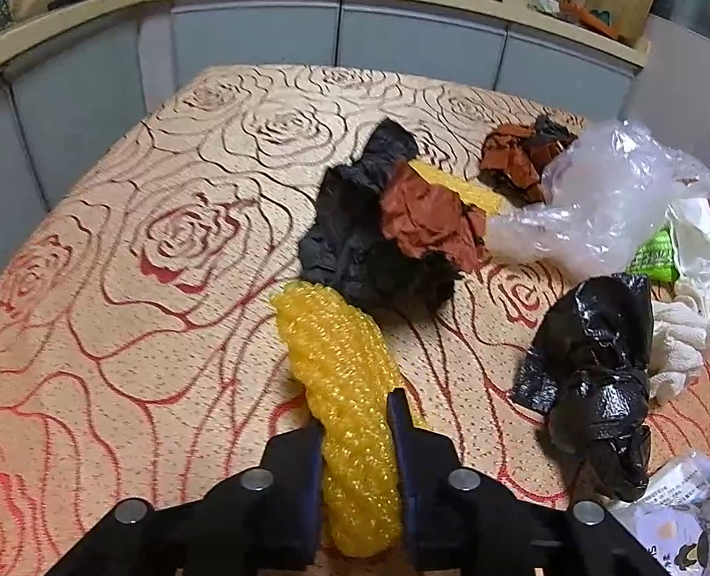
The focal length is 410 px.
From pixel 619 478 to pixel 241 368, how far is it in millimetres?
141

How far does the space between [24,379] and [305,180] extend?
193mm

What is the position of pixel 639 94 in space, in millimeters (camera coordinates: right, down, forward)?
(707, -493, 751)

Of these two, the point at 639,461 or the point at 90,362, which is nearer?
the point at 639,461

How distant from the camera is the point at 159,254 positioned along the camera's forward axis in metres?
0.190

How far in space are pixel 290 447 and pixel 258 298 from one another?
0.097m

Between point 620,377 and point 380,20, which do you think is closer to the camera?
point 620,377

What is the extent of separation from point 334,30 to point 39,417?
84.5 cm

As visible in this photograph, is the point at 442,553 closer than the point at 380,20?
Yes

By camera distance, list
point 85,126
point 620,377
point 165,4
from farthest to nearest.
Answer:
1. point 165,4
2. point 85,126
3. point 620,377

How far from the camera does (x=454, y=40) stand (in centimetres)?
73.8

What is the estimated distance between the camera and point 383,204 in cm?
12.1

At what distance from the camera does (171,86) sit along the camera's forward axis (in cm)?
78.4

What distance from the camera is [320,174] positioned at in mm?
254

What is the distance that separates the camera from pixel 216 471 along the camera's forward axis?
12.1cm

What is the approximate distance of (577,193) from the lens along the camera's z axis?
18.1cm

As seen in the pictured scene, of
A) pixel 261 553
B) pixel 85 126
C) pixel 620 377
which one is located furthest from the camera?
pixel 85 126

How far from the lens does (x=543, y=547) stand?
2.39 inches

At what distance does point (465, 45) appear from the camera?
74.5 centimetres

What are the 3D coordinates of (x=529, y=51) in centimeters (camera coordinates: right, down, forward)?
(38.8, -53.5, 74.3)

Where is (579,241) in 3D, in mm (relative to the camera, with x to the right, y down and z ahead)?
(111, -24, 180)

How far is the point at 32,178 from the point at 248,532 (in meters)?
0.618

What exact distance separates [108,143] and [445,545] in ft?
2.775
